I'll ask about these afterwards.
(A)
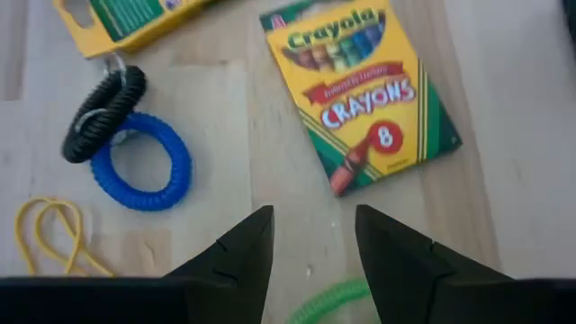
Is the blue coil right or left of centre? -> left
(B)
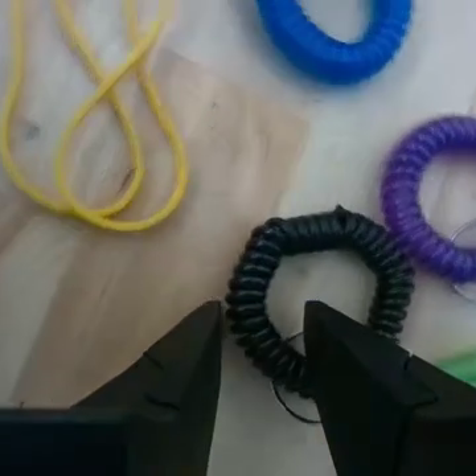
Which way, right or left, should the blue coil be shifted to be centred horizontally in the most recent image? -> left
